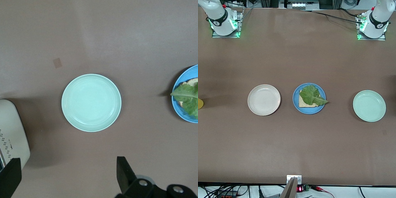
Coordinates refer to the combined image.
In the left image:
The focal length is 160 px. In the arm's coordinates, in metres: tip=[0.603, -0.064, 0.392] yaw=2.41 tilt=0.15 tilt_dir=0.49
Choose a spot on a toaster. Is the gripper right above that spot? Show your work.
Toaster: pixel (8, 131)
Going straight down, the gripper lands at: (82, 92)
Gap right in the picture ~ -0.218 m
Gap up in the picture ~ -0.097 m
Picture right, in the arm's axes = (cos(yaw), sin(yaw)) = (cos(2.41), sin(2.41)) = (-0.744, 0.668)
Picture up, in the arm's axes = (-sin(yaw), cos(yaw)) = (-0.668, -0.744)
Move = gap right * picture right + gap up * picture up = -0.218 * (-0.744, 0.668) + (-0.097) * (-0.668, -0.744) = (0.227, -0.073) m
New position = tip + move = (0.603, -0.064) + (0.227, -0.073) = (0.830, -0.137) m
Distance to move = sqrt(0.227**2 + (-0.073)**2) = 0.238 m
Lined up (within 0.02 m)? 0.238 >= 0.02, so no
